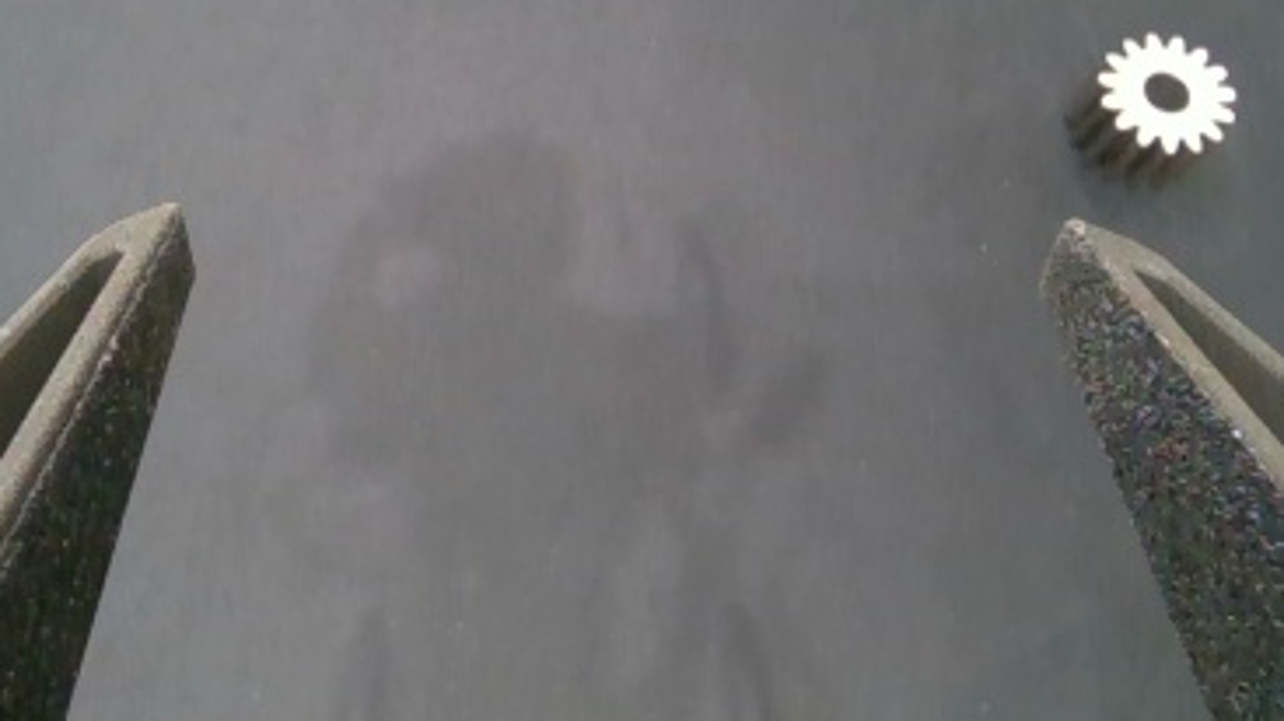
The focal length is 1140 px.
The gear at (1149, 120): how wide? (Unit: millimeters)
approx. 40 mm
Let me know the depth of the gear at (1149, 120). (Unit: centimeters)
approx. 35.5 cm
